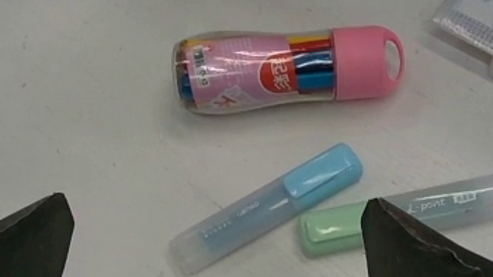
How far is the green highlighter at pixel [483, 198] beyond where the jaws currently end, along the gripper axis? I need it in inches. 3.4 inches
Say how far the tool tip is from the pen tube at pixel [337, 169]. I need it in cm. 17.2 centimeters
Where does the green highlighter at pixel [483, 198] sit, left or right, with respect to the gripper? Right
